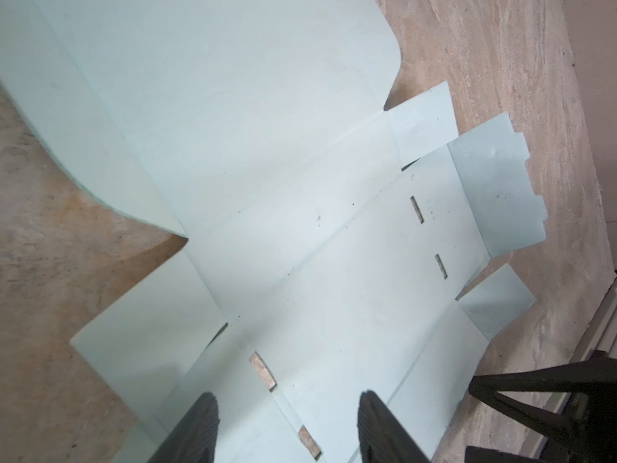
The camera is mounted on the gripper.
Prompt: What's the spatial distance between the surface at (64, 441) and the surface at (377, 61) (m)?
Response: 0.242

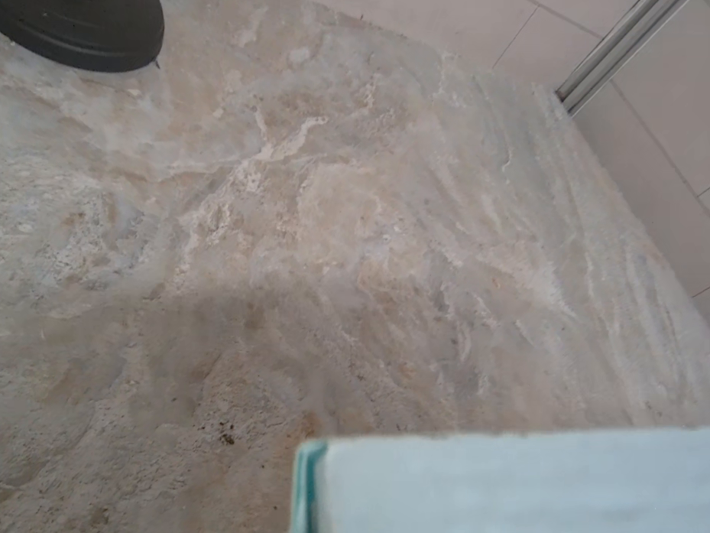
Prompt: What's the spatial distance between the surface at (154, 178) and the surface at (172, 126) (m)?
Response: 0.046

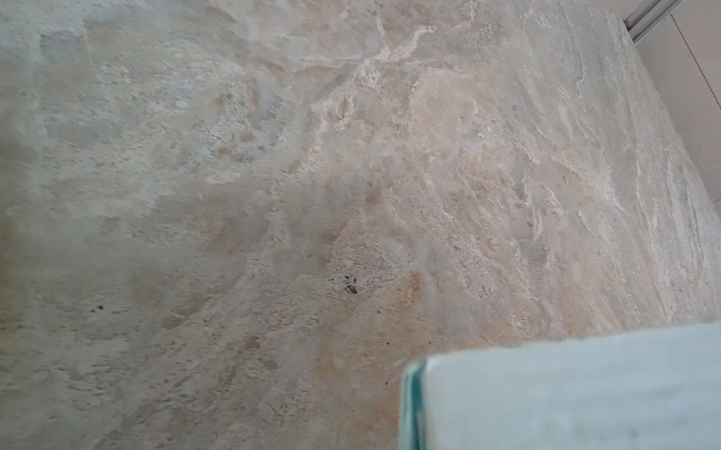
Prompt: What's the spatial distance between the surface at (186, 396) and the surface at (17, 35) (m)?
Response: 0.180

